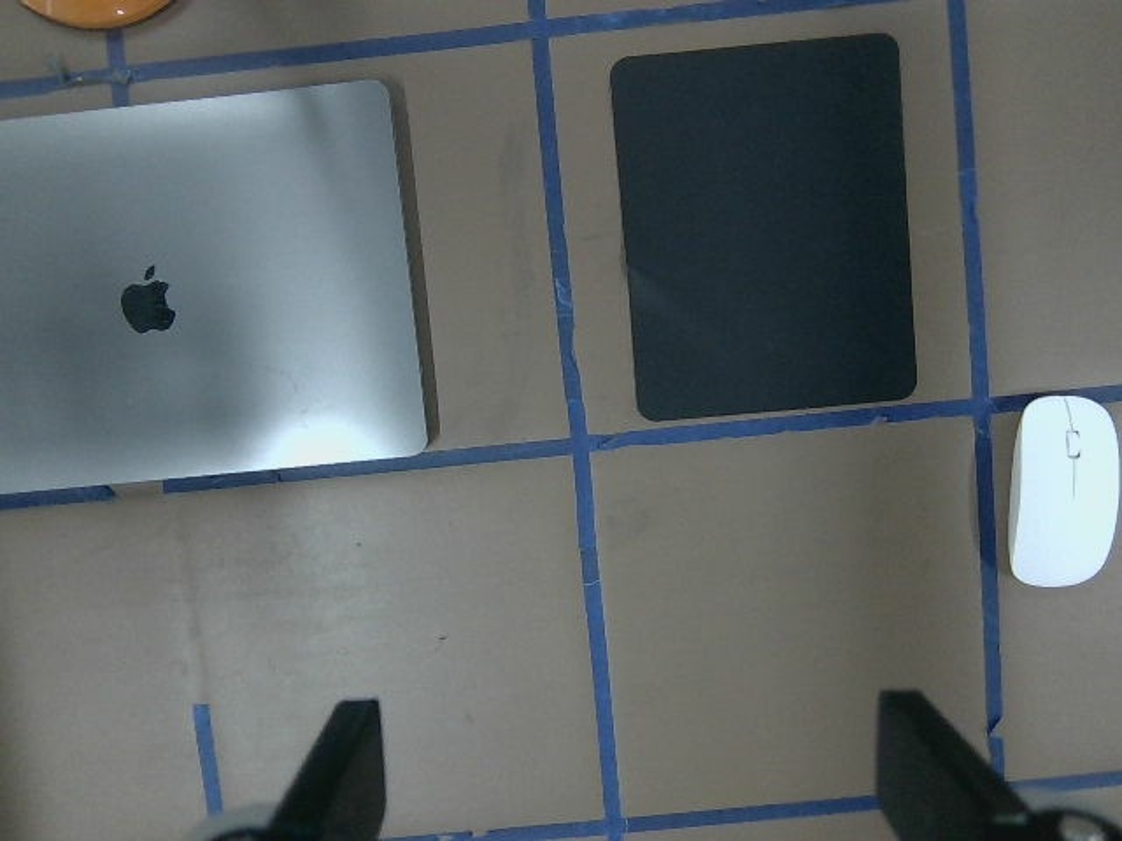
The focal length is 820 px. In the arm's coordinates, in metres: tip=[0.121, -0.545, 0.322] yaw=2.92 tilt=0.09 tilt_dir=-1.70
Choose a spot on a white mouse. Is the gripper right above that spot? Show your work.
White mouse: pixel (1063, 486)
Going straight down, the gripper lands at: (591, 503)
Gap right in the image ≈ 0.270 m
Gap up in the image ≈ 0.006 m
Image right, in the arm's axes = (cos(yaw), sin(yaw)) = (cos(2.92), sin(2.92)) = (-0.976, 0.220)
Image up, in the arm's axes = (-sin(yaw), cos(yaw)) = (-0.220, -0.976)
Move = gap right * image right + gap up * image up = 0.270 * (-0.976, 0.220) + 0.006 * (-0.220, -0.976) = (-0.265, 0.054) m
Target = tip + move = (0.121, -0.545) + (-0.265, 0.054) = (-0.144, -0.491) m
Distance to move = sqrt((-0.265)^2 + 0.054^2) = 0.270 m
Lined up (within 0.02 m)? 0.270 >= 0.02, so no
